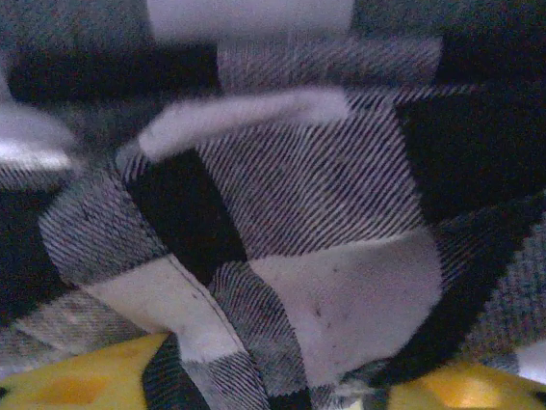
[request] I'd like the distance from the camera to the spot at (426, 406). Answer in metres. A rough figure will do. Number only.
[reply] 0.06
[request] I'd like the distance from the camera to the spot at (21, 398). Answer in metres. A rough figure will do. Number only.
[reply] 0.06
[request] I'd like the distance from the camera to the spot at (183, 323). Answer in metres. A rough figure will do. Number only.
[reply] 0.09
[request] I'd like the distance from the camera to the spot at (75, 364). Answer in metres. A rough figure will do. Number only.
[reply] 0.07
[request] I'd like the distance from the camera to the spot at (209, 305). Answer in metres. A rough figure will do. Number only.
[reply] 0.09
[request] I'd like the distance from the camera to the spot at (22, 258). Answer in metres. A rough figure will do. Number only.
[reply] 0.08
